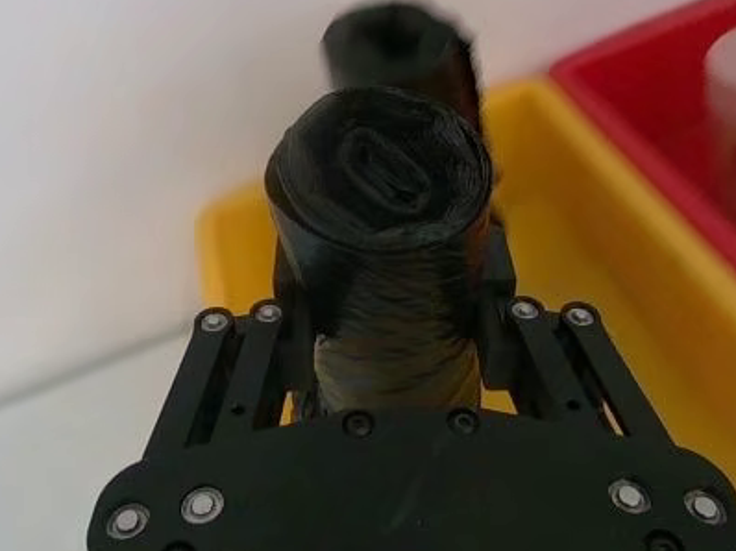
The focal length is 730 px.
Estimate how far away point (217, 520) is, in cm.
10.1
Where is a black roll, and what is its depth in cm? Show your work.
Position in the image: (394, 43)
Edges: (327, 30), (475, 74)
Size in pixels = sqrt((475 - 327)^2 + (74 - 30)^2) = 154 px
Real size: about 5.0 cm
Depth = focal length * real size / size in pixels = 730 * 5.0 / 154 = 23.7 cm
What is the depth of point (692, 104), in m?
0.38
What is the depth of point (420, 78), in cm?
21.7
